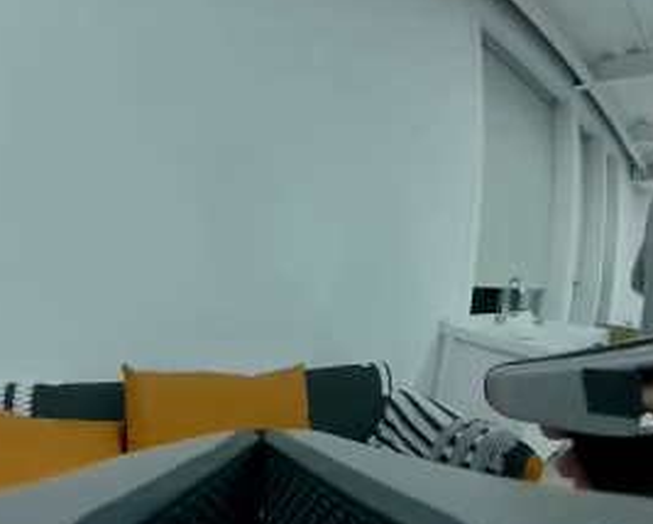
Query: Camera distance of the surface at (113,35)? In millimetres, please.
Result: About 804 millimetres.
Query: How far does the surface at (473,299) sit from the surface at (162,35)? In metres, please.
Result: About 2.127 metres, straight-line.
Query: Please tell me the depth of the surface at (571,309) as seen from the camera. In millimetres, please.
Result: Its depth is about 3658 millimetres.
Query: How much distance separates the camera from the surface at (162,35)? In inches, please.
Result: It's about 34.9 inches away.
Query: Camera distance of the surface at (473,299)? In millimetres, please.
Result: 2255 millimetres from the camera.
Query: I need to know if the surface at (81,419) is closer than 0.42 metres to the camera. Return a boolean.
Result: false
